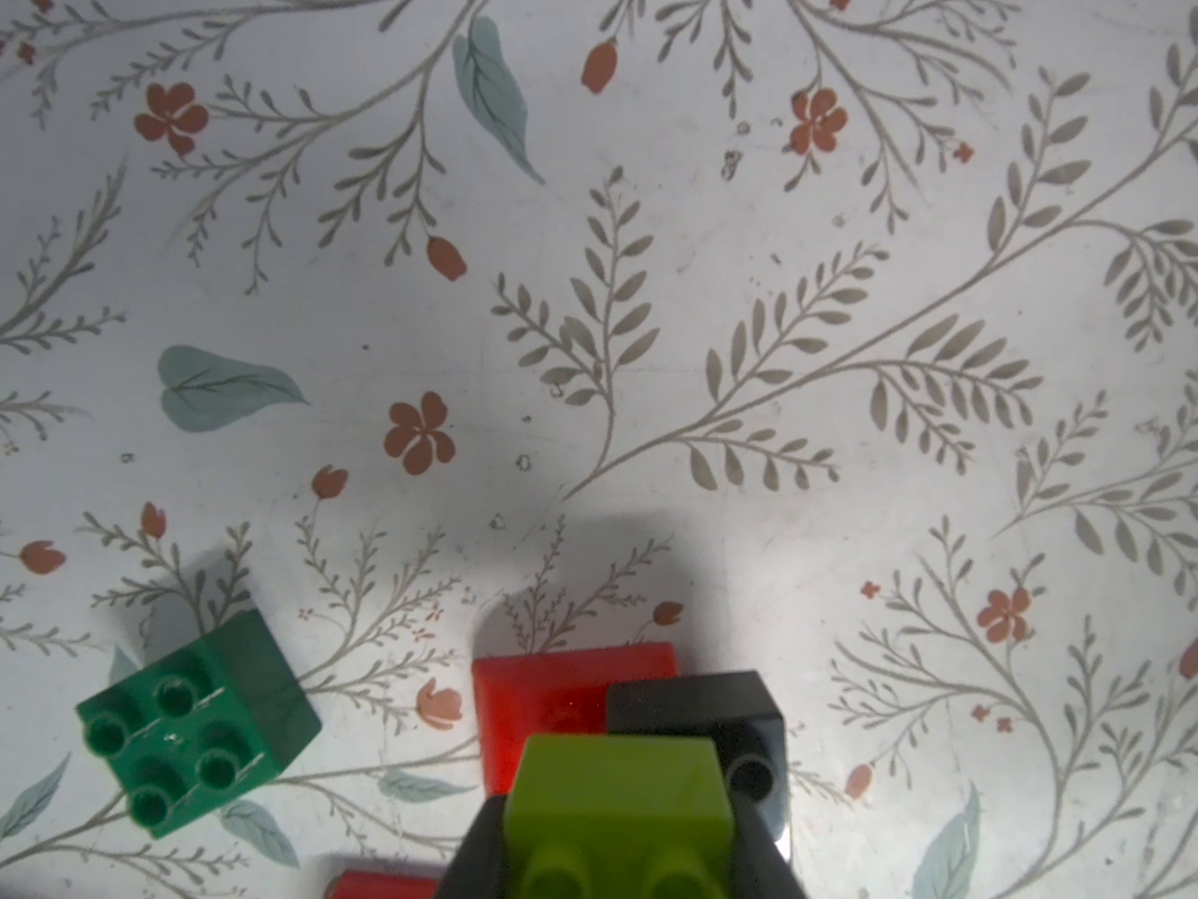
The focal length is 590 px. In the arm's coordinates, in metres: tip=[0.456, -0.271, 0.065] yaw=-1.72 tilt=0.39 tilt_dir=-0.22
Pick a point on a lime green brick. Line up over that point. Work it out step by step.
Lime green brick: at (616, 826)
Where the gripper would land: (612, 822)
Offset right in the picture ≈ 0.000 m
Offset up in the picture ≈ 0.010 m
Picture right, in the arm's axes = (cos(yaw), sin(yaw)) = (cos(-1.72), sin(-1.72)) = (-0.149, -0.989)
Picture up, in the arm's axes = (-sin(yaw), cos(yaw)) = (0.989, -0.149)
Move = offset right * picture right + offset up * picture up = 0.000 * (-0.149, -0.989) + 0.010 * (0.989, -0.149) = (0.010, -0.001) m
New position = tip + move = (0.456, -0.271) + (0.010, -0.001) = (0.466, -0.272) m
Length of the move = sqrt(0.010^2 + (-0.001)^2) = 0.010 m
Already lined up (within 0.02 m)? 0.010 < 0.02, so yes
